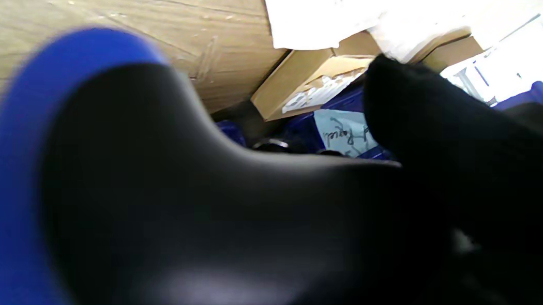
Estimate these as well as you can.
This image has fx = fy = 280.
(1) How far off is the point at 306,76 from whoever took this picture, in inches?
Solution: 9.7
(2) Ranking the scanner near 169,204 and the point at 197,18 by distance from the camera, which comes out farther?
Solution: point at 197,18
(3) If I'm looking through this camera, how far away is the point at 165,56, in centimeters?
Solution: 18.3
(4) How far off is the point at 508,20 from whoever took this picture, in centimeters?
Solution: 54.9
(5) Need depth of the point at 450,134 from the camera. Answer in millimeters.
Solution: 58
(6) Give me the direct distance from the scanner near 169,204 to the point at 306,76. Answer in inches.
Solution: 8.4
